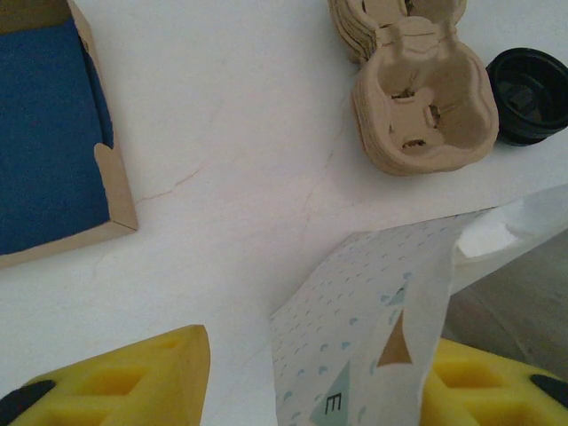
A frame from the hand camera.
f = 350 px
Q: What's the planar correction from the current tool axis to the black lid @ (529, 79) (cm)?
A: The alignment correction needed for the black lid @ (529, 79) in the end effector's frame is 23.8 centimetres to the right and 4.3 centimetres up.
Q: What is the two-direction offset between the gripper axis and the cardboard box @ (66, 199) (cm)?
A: To center the cardboard box @ (66, 199) on the tool axis, the gripper moves 18.8 centimetres to the left and 4.5 centimetres down.
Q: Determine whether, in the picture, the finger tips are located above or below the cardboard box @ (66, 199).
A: The finger tips appear below the cardboard box @ (66, 199) in the picture.
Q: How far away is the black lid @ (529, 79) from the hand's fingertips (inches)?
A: The black lid @ (529, 79) lies roughly 15.0 inches from the fingertips.
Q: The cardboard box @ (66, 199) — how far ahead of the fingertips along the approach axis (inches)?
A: The approach-axis offset between the TCP and the cardboard box @ (66, 199) is 7.8 inches.
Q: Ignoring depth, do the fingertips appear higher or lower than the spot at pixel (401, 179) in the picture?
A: The fingertips are lower in the picture.
